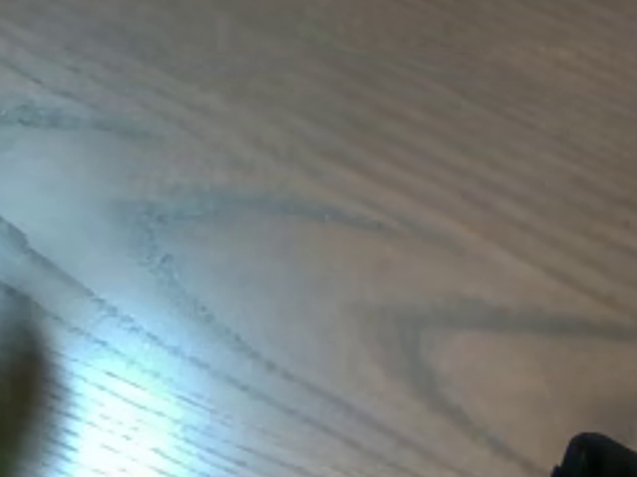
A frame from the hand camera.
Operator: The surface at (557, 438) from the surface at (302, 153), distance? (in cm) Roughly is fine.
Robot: 16 centimeters
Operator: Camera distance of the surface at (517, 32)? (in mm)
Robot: 337 millimeters
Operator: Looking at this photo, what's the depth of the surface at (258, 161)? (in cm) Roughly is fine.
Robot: 33 centimeters
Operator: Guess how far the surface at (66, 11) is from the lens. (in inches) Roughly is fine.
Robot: 12 inches
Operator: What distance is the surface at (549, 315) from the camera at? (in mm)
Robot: 370 millimeters
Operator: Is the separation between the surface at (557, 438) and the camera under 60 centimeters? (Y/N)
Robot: Y
